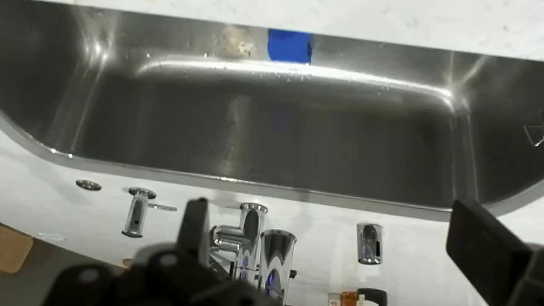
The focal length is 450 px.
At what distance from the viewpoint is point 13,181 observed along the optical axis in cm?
84.0

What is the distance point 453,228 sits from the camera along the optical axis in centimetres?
16.3

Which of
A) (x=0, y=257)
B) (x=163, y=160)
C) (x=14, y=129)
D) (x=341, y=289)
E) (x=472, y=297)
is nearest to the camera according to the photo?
(x=14, y=129)

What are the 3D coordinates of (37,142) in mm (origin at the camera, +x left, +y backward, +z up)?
(372, -688, 17)

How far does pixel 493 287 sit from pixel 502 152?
600 mm

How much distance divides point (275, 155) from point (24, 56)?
1.348 feet

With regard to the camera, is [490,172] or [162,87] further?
[162,87]

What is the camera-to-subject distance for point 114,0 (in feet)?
1.171

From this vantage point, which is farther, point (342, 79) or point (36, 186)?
point (36, 186)

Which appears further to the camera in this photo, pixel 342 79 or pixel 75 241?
pixel 75 241

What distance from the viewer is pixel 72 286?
0.099 metres

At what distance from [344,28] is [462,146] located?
478mm

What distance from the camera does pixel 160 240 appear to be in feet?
3.798

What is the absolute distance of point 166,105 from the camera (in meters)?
0.780

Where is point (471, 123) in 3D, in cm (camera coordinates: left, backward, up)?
(-32.3, -75.2, 4.7)

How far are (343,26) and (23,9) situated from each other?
1.519 ft

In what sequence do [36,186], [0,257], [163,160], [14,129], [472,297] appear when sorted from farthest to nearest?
[0,257], [472,297], [36,186], [163,160], [14,129]

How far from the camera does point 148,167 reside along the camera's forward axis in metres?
0.746

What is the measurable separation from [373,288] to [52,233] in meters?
0.962

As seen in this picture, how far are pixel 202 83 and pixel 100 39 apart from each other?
0.186 m

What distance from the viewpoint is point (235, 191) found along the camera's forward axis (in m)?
0.748

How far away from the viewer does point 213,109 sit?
0.783 meters

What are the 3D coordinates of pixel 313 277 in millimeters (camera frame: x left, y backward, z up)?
(-124, -1333, -372)
